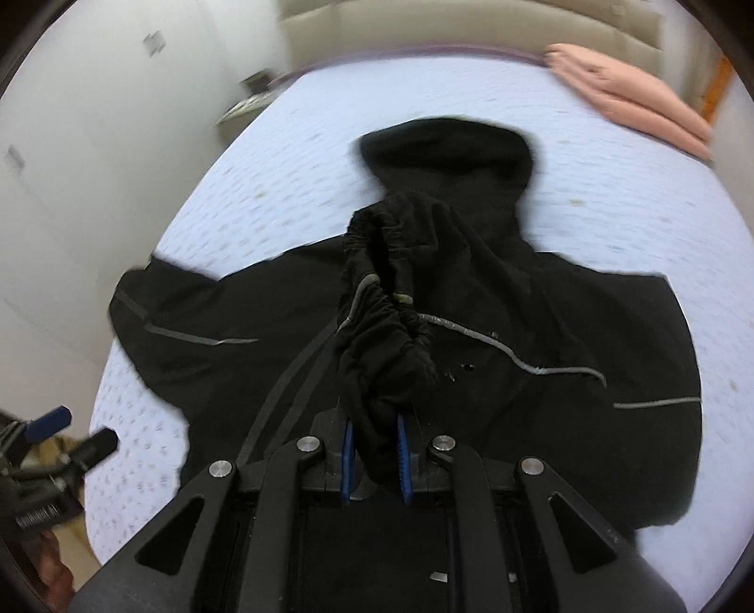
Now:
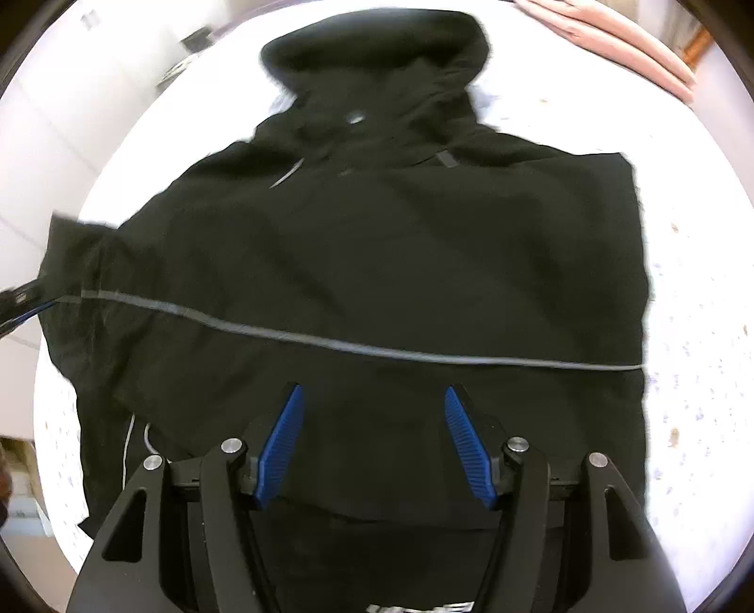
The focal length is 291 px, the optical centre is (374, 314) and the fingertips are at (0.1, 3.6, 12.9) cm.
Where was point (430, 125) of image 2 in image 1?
[496, 244]
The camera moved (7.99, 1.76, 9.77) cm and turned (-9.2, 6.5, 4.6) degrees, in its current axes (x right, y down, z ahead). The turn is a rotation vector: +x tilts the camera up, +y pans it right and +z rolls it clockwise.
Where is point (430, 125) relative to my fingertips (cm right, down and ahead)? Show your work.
In image 1: (496, 244)
Lens distortion: too large to triangulate
Estimated depth ≈ 21.0 cm
Right of the camera ≈ 4.9 cm
Down from the camera ≈ -16.4 cm
From the fingertips = (right, down, depth) − fingertips = (4.9, -16.4, 21.0) − (0.1, 3.6, 12.9) = (4.8, -20.0, 8.1) cm
Between the fingers? no
